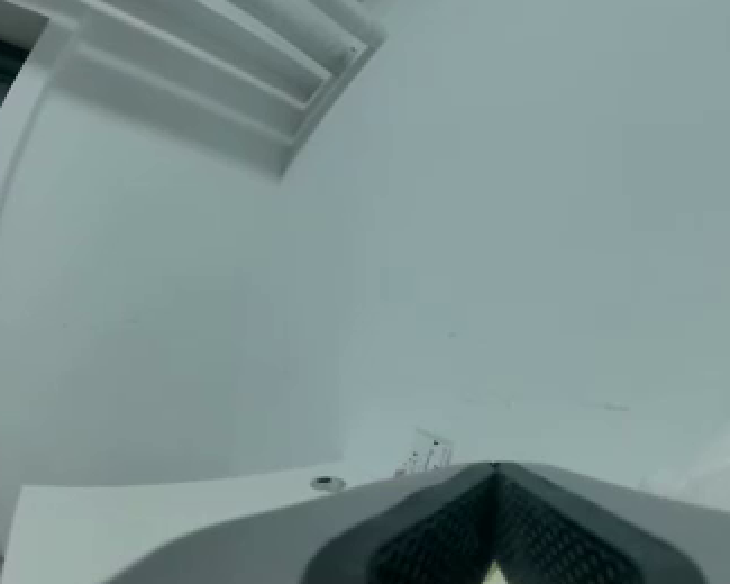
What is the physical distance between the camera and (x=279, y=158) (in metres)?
1.37

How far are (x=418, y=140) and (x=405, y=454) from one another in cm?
65.3

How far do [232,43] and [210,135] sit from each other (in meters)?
0.35

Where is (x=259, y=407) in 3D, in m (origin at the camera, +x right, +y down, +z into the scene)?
(-0.352, 0.364, 1.114)

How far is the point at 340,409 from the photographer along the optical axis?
0.76m

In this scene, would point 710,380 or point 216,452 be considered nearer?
point 710,380

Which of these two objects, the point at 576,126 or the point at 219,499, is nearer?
the point at 576,126

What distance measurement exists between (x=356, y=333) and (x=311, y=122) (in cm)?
91.5

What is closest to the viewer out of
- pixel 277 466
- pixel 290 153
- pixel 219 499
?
pixel 219 499

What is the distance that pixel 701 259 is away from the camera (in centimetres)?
26.2

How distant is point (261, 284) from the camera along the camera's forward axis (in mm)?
1259

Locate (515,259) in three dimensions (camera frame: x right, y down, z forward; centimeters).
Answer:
(22.4, -5.2, 47.8)

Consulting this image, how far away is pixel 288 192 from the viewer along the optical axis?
1.26 m

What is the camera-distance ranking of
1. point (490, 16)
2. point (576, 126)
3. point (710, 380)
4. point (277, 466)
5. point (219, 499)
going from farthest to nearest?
point (277, 466) > point (490, 16) > point (219, 499) > point (576, 126) > point (710, 380)

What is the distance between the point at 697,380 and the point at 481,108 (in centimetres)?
60.9

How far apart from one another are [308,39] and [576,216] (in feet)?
3.70

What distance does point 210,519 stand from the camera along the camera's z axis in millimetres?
445

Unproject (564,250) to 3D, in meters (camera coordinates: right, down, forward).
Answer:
(0.274, -0.062, 0.414)

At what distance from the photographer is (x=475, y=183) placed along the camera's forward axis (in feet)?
1.88

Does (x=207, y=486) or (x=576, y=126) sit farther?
(x=207, y=486)

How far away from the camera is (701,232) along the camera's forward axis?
0.27 m

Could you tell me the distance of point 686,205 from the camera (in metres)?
0.28

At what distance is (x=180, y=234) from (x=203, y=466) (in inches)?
30.69
